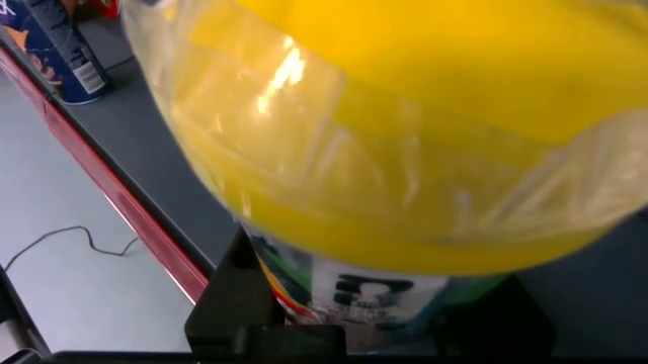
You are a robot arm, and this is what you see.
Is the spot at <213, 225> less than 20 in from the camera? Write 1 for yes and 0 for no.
1
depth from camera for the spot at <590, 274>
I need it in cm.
25 cm
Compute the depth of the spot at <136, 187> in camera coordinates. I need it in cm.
34 cm
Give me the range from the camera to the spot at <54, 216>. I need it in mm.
1421 mm
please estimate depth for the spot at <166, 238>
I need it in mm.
300 mm
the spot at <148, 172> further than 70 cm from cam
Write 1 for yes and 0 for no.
0
